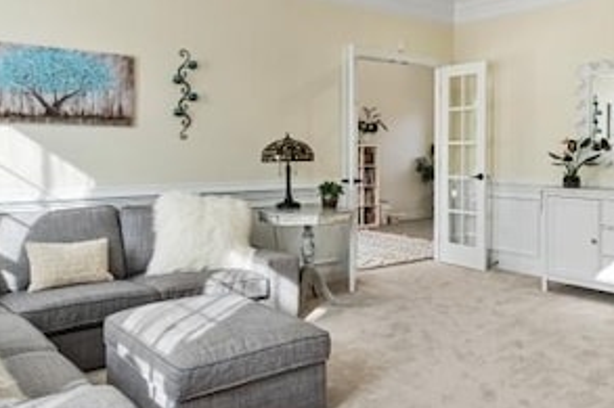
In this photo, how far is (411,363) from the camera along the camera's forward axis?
10.9 feet

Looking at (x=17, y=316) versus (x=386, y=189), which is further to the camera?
(x=386, y=189)

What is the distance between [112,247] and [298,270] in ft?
3.92

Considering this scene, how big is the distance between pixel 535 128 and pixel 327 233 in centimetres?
225

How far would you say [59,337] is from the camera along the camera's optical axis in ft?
10.7

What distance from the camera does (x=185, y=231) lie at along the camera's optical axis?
3871 mm

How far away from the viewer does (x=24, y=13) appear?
382cm

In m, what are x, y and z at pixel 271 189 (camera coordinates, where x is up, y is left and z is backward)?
(0.15, 0.29, -5.03)

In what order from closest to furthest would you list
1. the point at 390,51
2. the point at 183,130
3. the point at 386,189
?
the point at 183,130, the point at 390,51, the point at 386,189

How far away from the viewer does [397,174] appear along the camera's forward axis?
30.2 ft

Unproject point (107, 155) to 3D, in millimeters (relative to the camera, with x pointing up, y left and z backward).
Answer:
(369, 1397, -4214)

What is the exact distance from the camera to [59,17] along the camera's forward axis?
3.94 m

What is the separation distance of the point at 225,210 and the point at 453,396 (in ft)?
6.42

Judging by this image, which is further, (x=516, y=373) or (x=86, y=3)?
(x=86, y=3)

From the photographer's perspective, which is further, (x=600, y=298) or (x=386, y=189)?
(x=386, y=189)

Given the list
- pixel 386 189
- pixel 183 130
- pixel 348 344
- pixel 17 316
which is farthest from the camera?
pixel 386 189

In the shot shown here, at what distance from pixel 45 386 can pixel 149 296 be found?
128cm

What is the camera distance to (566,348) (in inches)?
137

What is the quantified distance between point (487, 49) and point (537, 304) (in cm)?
273

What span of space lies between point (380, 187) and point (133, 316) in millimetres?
6441

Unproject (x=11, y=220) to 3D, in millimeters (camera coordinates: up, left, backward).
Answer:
(-73, 1733, -3616)

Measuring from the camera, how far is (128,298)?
11.1ft

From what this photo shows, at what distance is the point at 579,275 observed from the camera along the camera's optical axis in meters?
4.59
